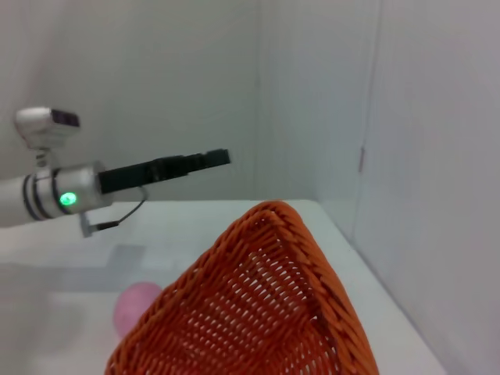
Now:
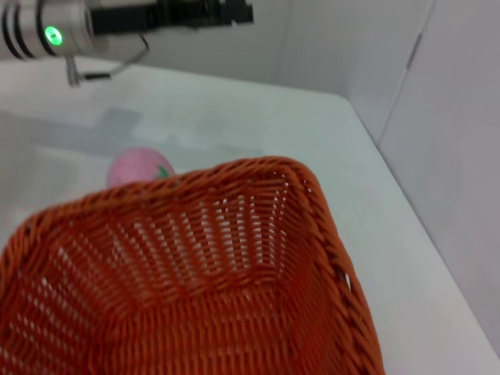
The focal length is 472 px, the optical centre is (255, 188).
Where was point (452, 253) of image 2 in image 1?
[433, 340]
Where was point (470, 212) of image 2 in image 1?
[438, 301]
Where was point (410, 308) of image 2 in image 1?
out of view
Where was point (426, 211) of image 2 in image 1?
[405, 303]
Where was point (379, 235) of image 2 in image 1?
[367, 333]
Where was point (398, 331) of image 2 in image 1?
out of view
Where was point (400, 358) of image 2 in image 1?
out of view
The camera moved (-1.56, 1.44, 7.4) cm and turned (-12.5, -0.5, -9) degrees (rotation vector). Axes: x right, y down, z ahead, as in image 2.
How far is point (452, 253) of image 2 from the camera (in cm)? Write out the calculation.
Match in image 1: (433, 340)
Lens distortion: small
Without the rotation = (433, 340) rotated by (12.5, 0.5, 9) degrees = (412, 258)
Parallax in x = 412 - 452 = -40 px
Pixels from centre = 412 - 255 = 157 px
Depth = (focal length * move right - pixels from centre * move ahead) / parallax = (472 * (-1.56) - 157 * 7.4) / (-40) = (-736.32 - 1161.8) / (-40) = -1898.12 / (-40) = 47.5 cm
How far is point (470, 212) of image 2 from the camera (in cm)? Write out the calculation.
Match in image 1: (438, 301)
Lens distortion: small
Without the rotation = (438, 301) rotated by (12.5, 0.5, 9) degrees = (425, 223)
Parallax in x = 425 - 470 = -45 px
Pixels from centre = 425 - 255 = 170 px
Depth = (focal length * move right - pixels from centre * move ahead) / parallax = (472 * (-1.56) - 170 * 7.4) / (-45) = (-736.32 - 1258) / (-45) = -1994.32 / (-45) = 44.3 cm
